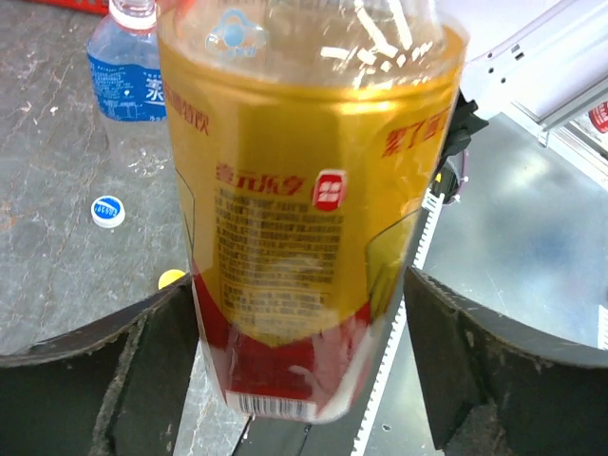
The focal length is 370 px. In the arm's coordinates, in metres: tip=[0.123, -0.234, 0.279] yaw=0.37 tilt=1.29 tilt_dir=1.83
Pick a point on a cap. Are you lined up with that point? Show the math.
Cap: pixel (106, 208)
Going straight down, the gripper lands at: (217, 345)
Gap right in the image ≈ -0.125 m
Gap up in the image ≈ 0.129 m
Image right, in the arm's axes = (cos(yaw), sin(yaw)) = (cos(0.37), sin(0.37)) = (0.932, 0.362)
Image up, in the arm's axes = (-sin(yaw), cos(yaw)) = (-0.362, 0.932)
Move = gap right × image right + gap up × image up = -0.125 × (0.932, 0.362) + 0.129 × (-0.362, 0.932) = (-0.163, 0.075) m
New position = tip + move = (0.123, -0.234) + (-0.163, 0.075) = (-0.040, -0.159) m
Length of the move = √((-0.163)² + 0.075²) = 0.179 m
Lined up (within 0.02 m)? 0.179 ≥ 0.02, so no
